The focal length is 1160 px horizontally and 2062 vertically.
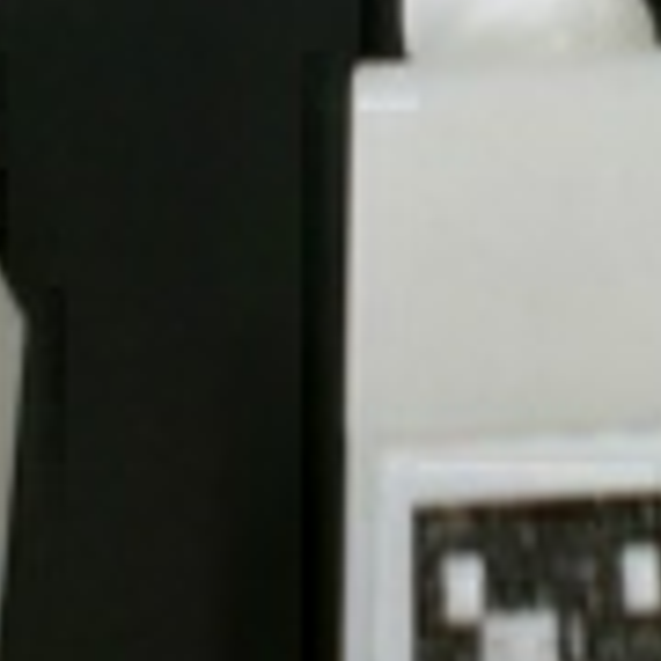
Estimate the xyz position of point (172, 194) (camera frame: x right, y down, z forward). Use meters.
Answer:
(-0.018, -0.009, 0.135)

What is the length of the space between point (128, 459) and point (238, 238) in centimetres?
1.8

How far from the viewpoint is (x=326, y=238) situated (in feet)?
0.423

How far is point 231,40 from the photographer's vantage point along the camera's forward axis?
5.49 inches

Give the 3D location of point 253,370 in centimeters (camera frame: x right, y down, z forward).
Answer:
(-0.8, 0.2, 12.7)

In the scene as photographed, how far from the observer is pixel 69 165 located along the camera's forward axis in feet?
0.456

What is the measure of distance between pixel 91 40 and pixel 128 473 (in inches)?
1.33

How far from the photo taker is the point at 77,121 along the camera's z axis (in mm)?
141

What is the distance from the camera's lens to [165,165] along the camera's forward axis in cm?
13.6

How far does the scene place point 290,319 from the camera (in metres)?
0.127

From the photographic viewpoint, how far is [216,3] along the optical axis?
141 mm

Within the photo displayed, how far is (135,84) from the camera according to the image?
0.140 m

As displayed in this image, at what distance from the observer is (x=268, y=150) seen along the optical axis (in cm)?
13.4

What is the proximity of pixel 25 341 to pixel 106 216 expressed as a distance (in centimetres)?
1.2

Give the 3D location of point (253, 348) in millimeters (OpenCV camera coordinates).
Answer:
(-8, 1, 127)
